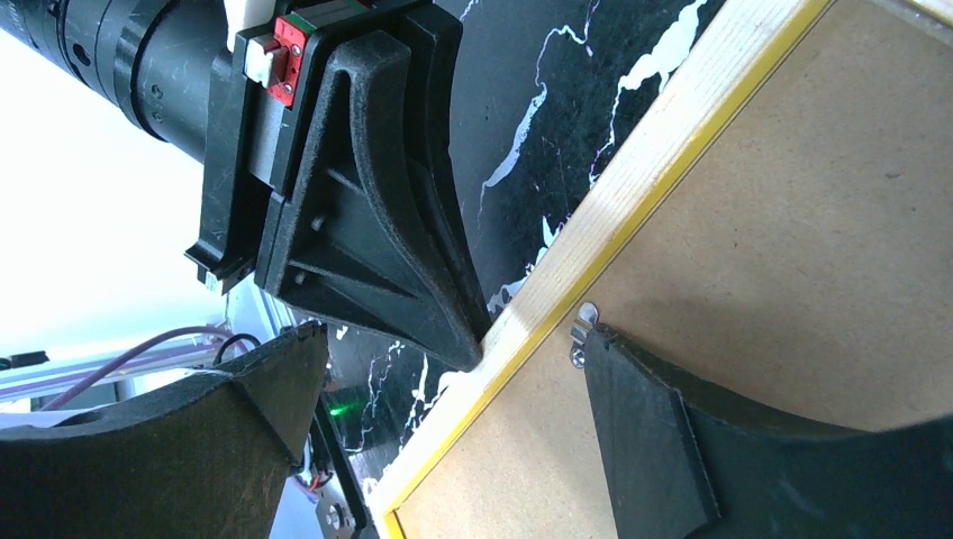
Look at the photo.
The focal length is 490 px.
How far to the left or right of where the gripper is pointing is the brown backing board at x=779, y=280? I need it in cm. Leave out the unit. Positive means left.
-7.6

